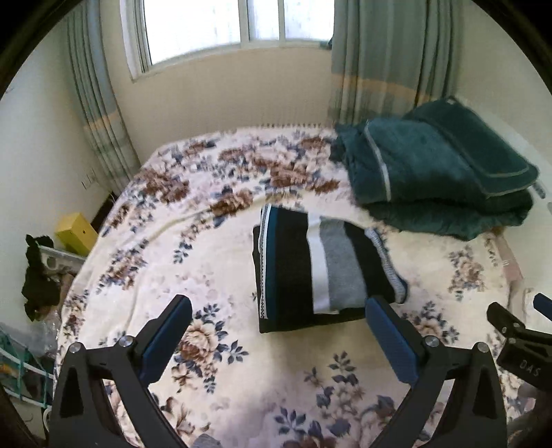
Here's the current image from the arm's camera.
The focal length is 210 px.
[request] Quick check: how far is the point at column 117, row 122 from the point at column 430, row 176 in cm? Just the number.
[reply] 213.7
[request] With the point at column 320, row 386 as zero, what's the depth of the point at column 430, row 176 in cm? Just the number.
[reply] 10.6
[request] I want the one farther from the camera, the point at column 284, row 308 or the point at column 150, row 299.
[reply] point at column 150, row 299
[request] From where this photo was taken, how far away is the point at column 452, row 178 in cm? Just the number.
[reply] 42.0
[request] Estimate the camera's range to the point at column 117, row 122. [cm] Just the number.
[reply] 122.5
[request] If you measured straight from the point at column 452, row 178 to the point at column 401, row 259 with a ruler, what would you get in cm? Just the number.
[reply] 28.3
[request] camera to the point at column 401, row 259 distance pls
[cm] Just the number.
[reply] 51.9
